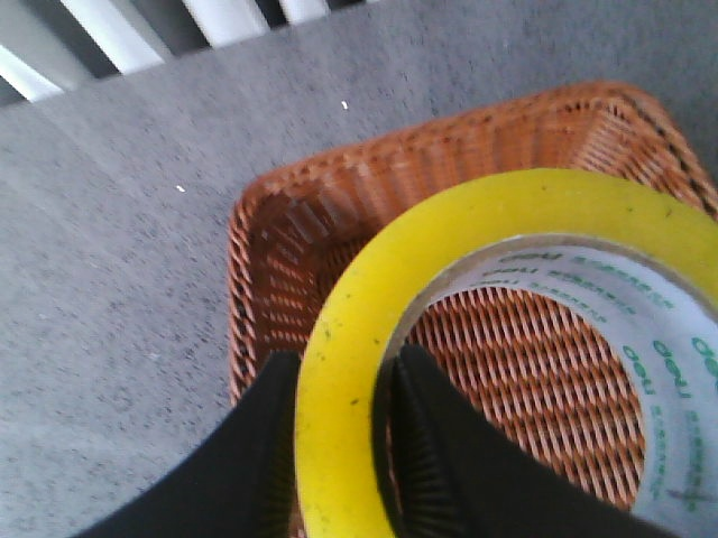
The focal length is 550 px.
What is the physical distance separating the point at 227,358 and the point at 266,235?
9.0 cm

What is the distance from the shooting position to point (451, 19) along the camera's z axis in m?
0.45

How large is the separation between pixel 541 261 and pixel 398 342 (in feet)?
0.14

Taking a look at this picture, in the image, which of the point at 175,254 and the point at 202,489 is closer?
the point at 202,489

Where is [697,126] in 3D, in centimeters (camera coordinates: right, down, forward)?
(21.5, -7.5, 35.3)

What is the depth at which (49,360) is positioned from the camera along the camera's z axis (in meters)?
0.39

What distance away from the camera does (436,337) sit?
1.037 ft

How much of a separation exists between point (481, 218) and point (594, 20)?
0.38 meters

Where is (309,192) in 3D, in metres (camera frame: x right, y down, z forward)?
(-0.031, -0.032, 0.337)

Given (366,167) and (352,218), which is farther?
(352,218)

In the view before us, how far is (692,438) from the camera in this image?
126 millimetres

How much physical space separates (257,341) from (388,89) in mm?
234

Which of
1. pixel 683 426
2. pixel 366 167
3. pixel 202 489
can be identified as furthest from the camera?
pixel 366 167

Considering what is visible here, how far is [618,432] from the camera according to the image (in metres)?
0.28

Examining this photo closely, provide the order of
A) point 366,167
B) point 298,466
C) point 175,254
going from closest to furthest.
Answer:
1. point 298,466
2. point 366,167
3. point 175,254

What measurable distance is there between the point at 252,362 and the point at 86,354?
0.566 ft

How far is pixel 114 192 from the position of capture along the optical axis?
1.477 ft

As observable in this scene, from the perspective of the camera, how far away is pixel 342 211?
353 millimetres

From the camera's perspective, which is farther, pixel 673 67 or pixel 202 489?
pixel 673 67

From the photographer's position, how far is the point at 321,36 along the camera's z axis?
0.48 meters

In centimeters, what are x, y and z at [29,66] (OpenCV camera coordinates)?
(-28.8, -15.5, 48.4)

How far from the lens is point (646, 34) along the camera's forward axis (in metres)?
0.40

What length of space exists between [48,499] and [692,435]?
0.37 m
